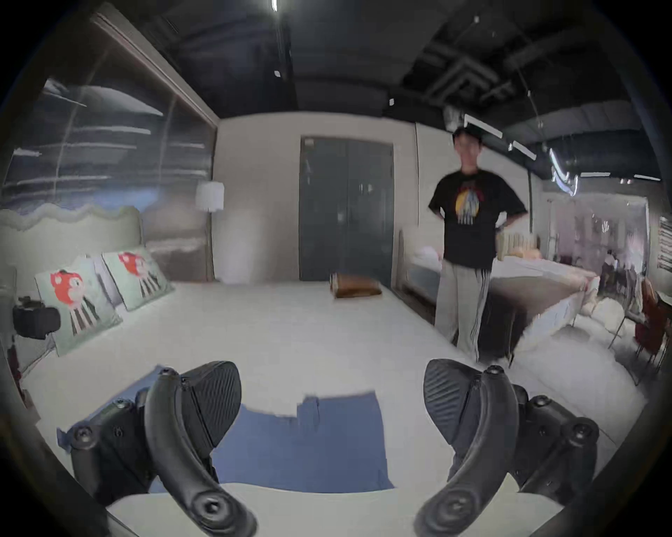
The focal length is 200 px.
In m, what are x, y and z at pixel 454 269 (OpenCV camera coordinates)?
(0.745, -0.001, 1.112)

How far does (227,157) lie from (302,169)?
1230 mm

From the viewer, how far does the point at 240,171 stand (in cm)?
253.0

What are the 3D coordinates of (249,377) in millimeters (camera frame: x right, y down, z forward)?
(-224, 279, 433)

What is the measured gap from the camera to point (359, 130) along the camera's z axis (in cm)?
261.5

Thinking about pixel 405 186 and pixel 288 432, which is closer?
pixel 288 432

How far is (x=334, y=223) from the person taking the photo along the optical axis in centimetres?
288.2

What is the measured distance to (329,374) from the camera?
477mm

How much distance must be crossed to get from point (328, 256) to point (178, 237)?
2068 mm

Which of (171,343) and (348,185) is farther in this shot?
(348,185)

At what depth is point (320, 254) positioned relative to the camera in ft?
9.669

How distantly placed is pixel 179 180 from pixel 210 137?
3.608 ft

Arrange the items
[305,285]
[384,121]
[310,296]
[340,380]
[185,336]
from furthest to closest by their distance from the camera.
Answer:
[384,121], [305,285], [310,296], [185,336], [340,380]

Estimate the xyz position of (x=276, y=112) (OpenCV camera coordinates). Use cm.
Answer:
(-93.7, -247.4, 239.3)

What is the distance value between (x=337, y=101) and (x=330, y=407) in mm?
3308

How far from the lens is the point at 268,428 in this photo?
0.955 ft

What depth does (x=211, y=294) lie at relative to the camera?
1036 mm

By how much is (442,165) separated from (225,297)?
368.5cm

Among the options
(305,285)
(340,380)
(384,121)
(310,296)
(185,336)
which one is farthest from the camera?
(384,121)

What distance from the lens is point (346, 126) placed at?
2579mm

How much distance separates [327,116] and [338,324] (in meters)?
3.140

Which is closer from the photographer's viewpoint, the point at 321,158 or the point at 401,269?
the point at 321,158

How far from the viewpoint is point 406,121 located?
2.645 m
